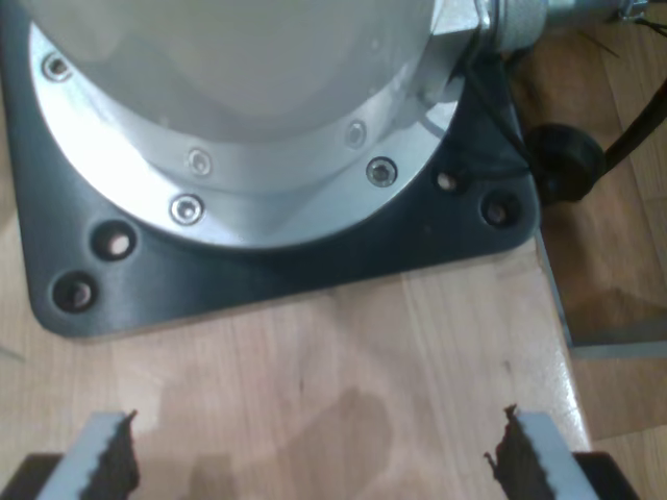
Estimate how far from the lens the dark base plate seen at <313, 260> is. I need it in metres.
0.180 metres
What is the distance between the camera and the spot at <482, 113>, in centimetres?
18.8 centimetres
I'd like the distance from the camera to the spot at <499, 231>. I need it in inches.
7.2 inches
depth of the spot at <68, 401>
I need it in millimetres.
175 millimetres
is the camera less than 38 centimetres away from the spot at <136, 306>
Yes
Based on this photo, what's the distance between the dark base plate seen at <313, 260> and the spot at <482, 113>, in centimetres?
6.6 centimetres
